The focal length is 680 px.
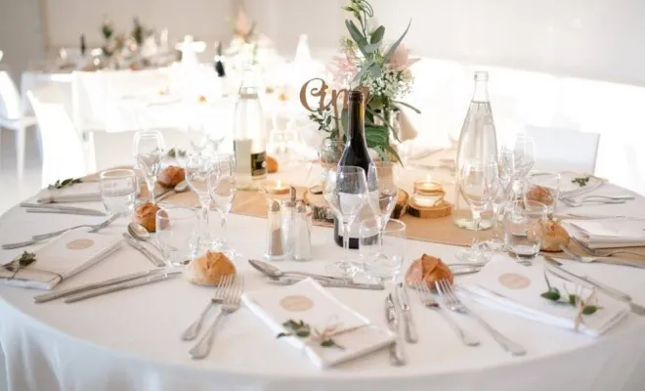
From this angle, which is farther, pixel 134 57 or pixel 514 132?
pixel 134 57

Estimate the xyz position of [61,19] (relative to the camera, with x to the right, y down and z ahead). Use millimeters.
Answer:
(-3040, -2051, 7930)

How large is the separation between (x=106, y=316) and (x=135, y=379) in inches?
7.0

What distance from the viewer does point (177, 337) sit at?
49.3 inches

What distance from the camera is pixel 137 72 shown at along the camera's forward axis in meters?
5.20

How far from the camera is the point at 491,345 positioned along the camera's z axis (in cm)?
123

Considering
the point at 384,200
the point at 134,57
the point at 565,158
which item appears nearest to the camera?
the point at 384,200

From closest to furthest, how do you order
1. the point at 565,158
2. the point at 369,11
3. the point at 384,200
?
the point at 384,200, the point at 369,11, the point at 565,158

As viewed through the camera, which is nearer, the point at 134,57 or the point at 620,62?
the point at 620,62

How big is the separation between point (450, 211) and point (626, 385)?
722mm

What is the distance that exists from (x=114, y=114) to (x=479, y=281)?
3689mm

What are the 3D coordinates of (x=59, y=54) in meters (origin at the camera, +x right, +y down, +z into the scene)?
(-3.03, -1.63, 7.85)

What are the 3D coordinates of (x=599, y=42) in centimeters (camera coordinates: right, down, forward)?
(166, -92, 409)

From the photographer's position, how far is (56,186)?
218 cm

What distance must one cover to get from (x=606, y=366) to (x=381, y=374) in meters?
0.46

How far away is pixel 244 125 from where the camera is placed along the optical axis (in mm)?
2273

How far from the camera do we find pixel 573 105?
13.8ft

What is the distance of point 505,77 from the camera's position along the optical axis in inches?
184

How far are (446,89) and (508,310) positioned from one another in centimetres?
415

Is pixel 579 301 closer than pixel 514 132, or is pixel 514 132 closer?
pixel 579 301

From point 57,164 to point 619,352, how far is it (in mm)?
3841

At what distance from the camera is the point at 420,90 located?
18.4 ft

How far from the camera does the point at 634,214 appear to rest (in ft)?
6.48
